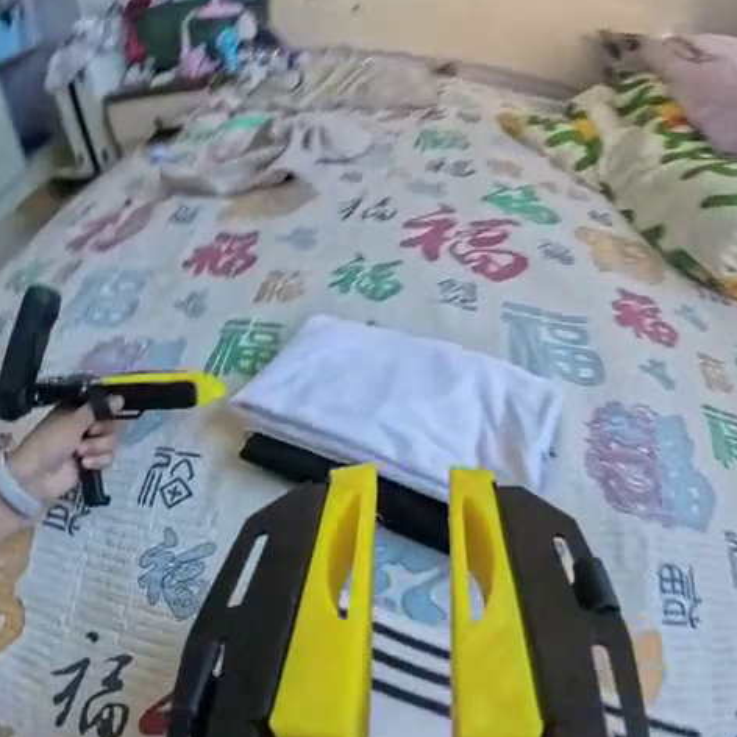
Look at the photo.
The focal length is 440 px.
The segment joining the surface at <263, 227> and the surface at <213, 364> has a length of 35cm.
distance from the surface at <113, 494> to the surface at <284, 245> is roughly 49cm
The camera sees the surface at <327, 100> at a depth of 132cm.
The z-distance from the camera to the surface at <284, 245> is 77cm.
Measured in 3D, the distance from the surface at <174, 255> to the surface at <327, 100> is 88cm.
